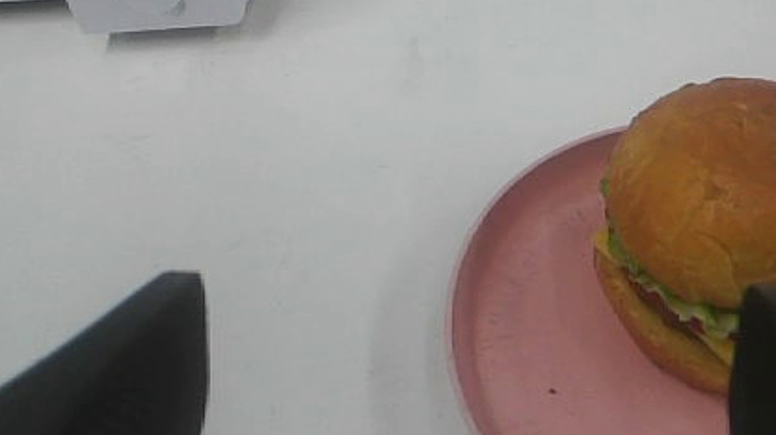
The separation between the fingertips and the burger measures 22.2 cm.
